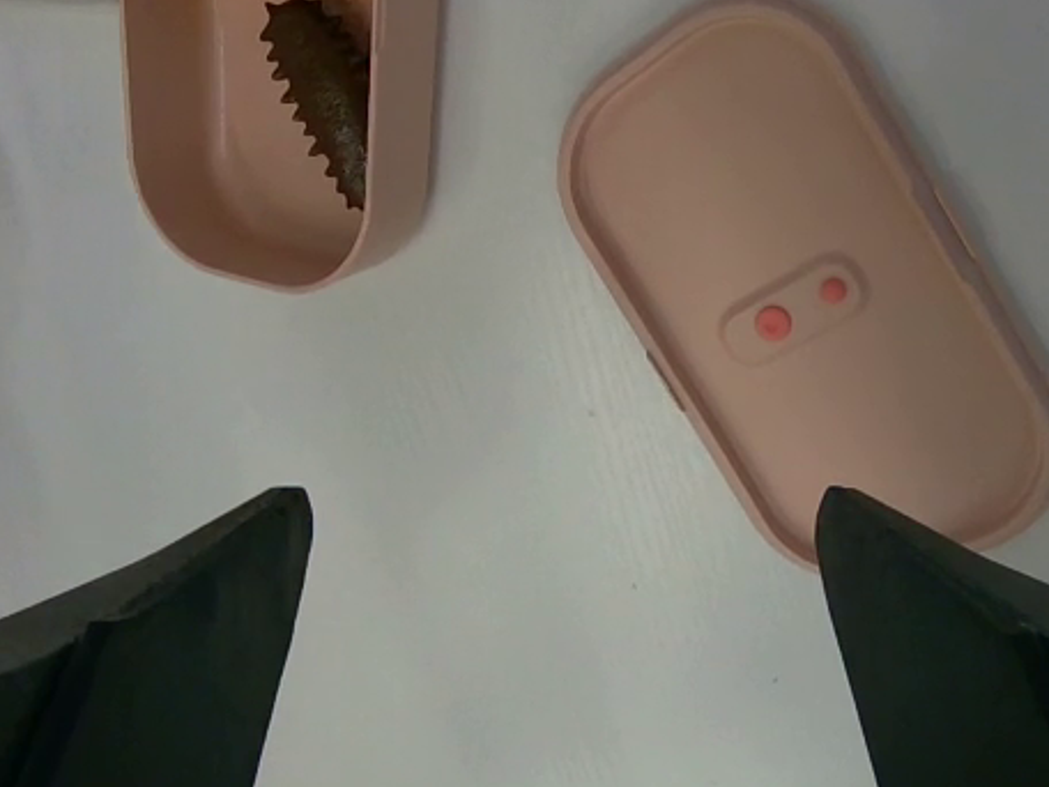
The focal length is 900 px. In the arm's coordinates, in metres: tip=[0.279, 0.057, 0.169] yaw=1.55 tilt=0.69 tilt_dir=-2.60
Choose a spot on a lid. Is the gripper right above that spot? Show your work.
Lid: pixel (794, 274)
Spot straight below the gripper: (760, 316)
Offset right in the picture ≈ 0.010 m
Offset up in the picture ≈ 0.013 m
Picture right, in the arm's axes = (cos(yaw), sin(yaw)) = (cos(1.55), sin(1.55)) = (0.021, 1.000)
Picture up, in the arm's axes = (-sin(yaw), cos(yaw)) = (-1.000, 0.021)
Move = offset right × picture right + offset up × picture up = 0.010 × (0.021, 1.000) + 0.013 × (-1.000, 0.021) = (-0.013, 0.010) m
Goal = tip + move = (0.279, 0.057) + (-0.013, 0.010) = (0.266, 0.067) m
Distance to move = √((-0.013)² + 0.010²) = 0.016 m
Lined up (within 0.02 m)? 0.016 < 0.02, so yes
